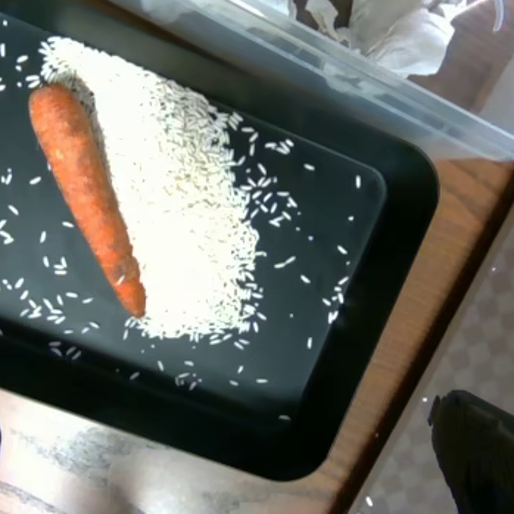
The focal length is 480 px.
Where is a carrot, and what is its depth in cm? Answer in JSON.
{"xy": [58, 115], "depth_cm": 23.5}
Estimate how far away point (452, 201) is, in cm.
28.4
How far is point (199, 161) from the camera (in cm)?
26.8
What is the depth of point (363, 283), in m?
0.277
